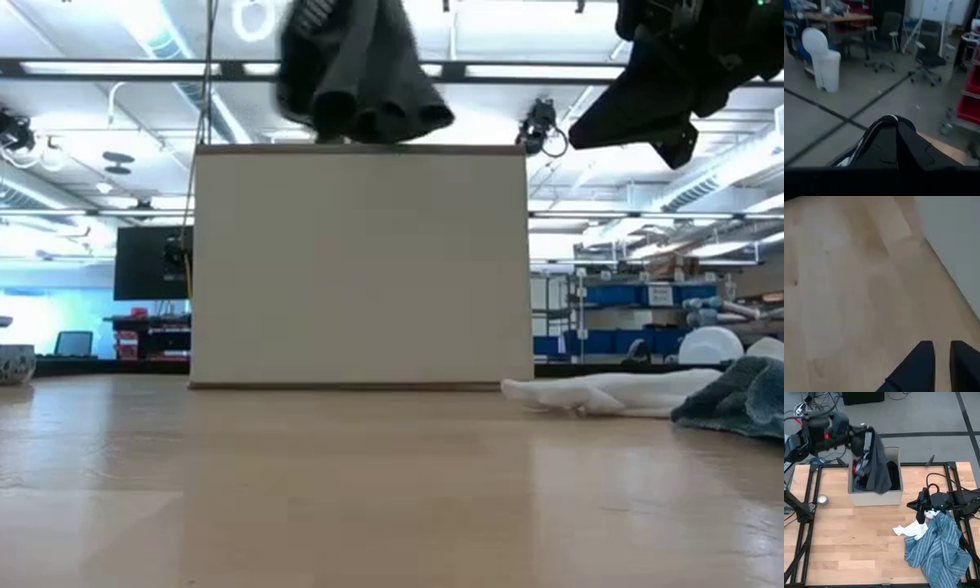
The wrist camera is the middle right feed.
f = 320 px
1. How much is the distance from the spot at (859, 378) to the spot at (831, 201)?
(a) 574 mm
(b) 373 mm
(b) 373 mm
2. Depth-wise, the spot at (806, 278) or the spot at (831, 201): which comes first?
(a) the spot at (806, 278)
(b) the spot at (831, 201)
(a) the spot at (806, 278)
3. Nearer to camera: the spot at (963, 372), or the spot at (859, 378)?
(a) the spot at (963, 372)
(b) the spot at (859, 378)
(a) the spot at (963, 372)
